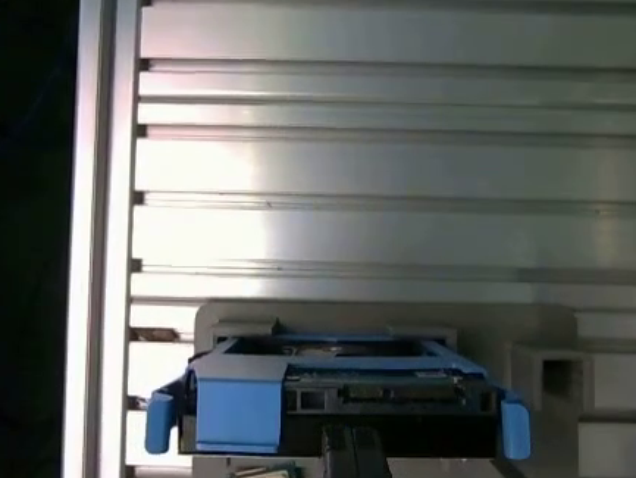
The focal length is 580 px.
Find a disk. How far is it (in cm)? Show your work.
Pixel: (342, 394)
Edge pixels: (154, 389), (516, 396)
Span in the image = √((516 − 154)² + (396 − 389)²) = 362 px
Real span ≈ 11.3 cm
Distance = focal length × real span ÷ span in the image = 580 × 11.3 ÷ 362 = 18.1 cm
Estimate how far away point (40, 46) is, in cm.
117.4
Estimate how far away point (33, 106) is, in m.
1.166
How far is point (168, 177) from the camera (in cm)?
34.1
